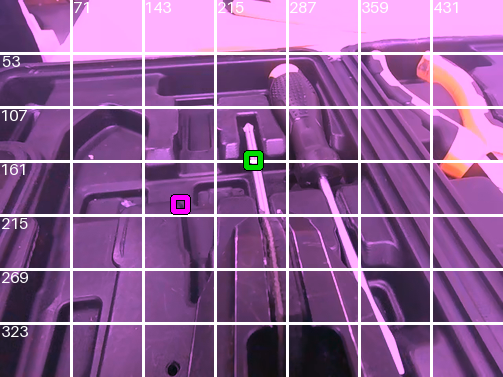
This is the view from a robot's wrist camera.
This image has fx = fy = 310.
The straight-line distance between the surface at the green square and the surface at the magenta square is 4 centimetres.
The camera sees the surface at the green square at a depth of 14 centimetres.
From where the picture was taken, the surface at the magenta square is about 12 centimetres away.
